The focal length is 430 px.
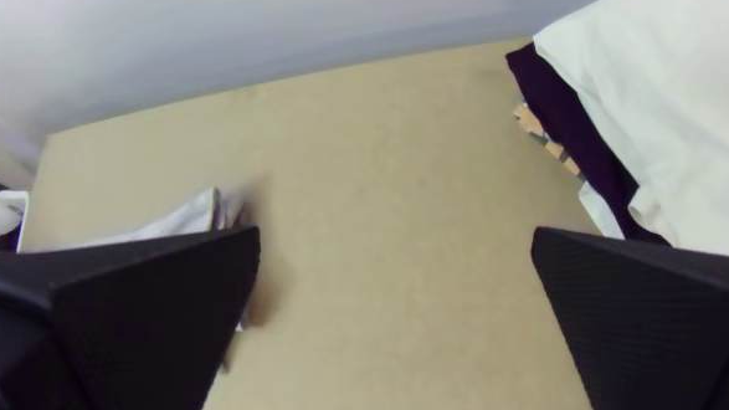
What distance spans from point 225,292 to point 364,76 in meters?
0.401

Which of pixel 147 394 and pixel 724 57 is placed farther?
pixel 724 57

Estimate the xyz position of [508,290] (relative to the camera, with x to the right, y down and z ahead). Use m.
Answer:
(0.117, 0.073, 0.335)

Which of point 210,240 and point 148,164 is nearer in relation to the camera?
point 210,240

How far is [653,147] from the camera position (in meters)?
0.231

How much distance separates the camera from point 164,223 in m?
0.499

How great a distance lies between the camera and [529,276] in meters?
0.332

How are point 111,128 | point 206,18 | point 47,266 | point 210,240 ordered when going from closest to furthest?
point 47,266 < point 210,240 < point 206,18 < point 111,128

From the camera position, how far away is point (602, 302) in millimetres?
74

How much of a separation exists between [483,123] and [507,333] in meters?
0.194

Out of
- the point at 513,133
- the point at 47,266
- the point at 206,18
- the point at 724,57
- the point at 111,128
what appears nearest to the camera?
the point at 47,266

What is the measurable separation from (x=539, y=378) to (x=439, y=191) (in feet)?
0.618

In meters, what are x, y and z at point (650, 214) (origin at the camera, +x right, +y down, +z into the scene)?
(0.194, 0.014, 0.246)

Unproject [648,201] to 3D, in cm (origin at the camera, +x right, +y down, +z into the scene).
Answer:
(18.9, 0.5, 24.2)

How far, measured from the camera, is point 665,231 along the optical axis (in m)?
0.237

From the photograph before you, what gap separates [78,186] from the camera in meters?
0.625

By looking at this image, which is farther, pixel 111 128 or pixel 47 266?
pixel 111 128

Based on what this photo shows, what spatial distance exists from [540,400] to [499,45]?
343 mm

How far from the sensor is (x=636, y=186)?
262 millimetres

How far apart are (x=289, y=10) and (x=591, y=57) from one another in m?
0.382

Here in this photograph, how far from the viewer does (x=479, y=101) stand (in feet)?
1.292

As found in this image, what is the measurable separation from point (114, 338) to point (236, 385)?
0.397 metres

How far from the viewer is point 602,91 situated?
0.251m
